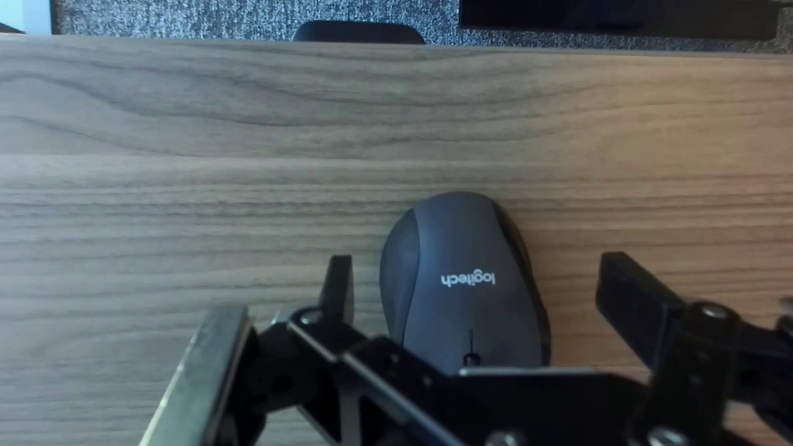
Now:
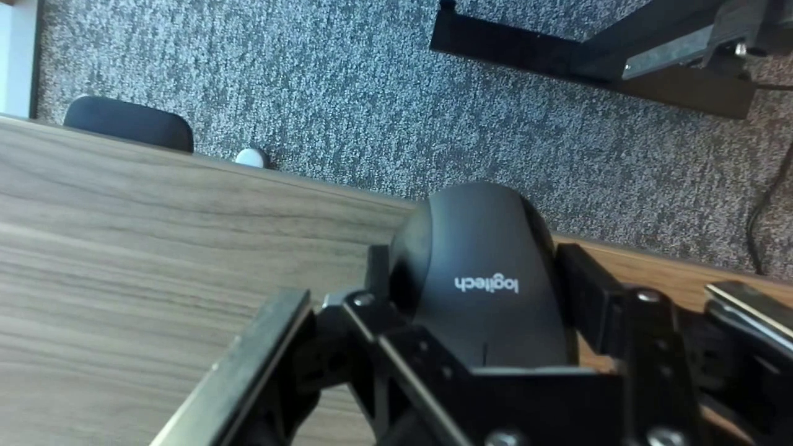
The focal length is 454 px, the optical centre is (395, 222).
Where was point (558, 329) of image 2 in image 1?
moved
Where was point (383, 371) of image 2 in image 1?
on the gripper
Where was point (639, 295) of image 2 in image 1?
on the gripper
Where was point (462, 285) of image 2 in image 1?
moved
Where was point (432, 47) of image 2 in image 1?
[461, 27]
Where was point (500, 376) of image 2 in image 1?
on the gripper
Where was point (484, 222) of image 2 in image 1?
moved
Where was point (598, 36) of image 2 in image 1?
out of view
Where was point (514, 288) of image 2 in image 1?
moved
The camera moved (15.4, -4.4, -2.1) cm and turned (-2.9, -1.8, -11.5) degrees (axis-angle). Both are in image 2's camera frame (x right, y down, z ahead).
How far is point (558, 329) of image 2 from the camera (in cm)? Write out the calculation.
Match in image 1: it moved, so can't triangulate
Depth by eye ≈ 15.3 cm
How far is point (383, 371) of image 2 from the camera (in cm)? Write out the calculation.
Match in image 1: it moves with the camera, so can't triangulate
Depth by eye ≈ 9.9 cm
